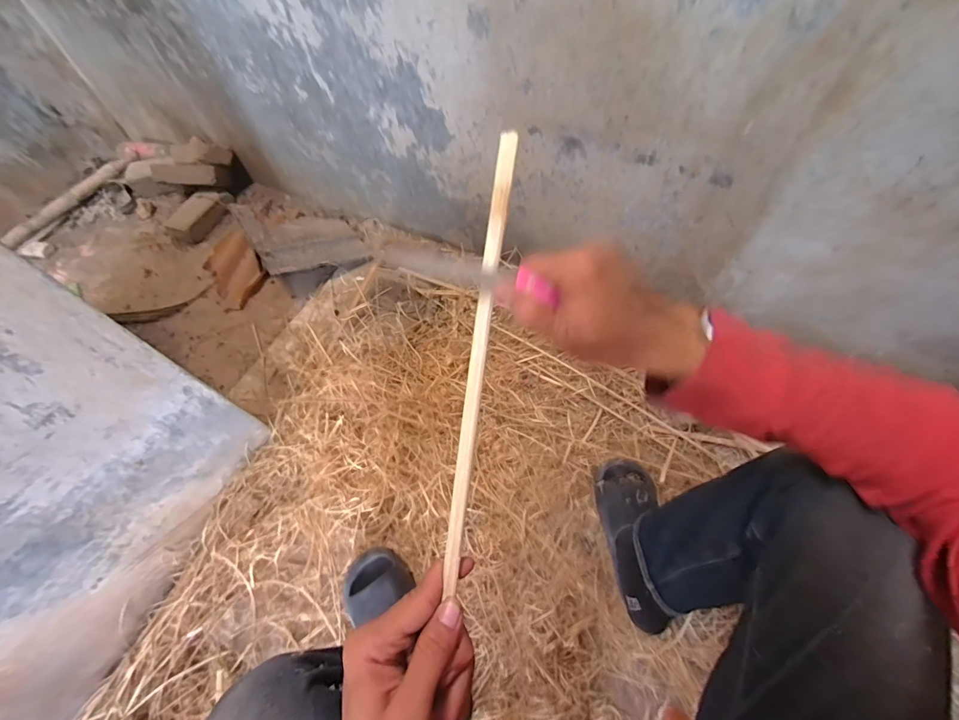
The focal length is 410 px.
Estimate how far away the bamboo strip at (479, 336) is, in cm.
28.7
